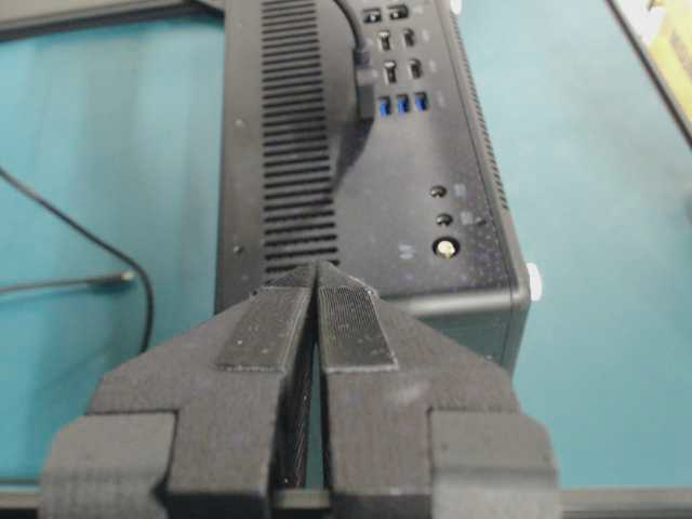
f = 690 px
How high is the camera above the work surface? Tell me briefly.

It's 40.4 centimeters up.

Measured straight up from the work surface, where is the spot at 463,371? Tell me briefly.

Its height is 33.5 centimeters.

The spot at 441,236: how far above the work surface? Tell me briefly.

Its height is 19.5 centimeters.

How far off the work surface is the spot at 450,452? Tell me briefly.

It's 34.1 centimeters up.

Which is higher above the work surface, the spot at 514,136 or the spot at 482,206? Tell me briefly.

It's the spot at 482,206.

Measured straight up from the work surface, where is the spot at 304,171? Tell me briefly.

It's 19.4 centimeters up.

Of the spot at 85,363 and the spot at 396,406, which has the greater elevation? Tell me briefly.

It's the spot at 396,406.

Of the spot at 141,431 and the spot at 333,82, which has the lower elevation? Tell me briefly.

The spot at 333,82 is lower.

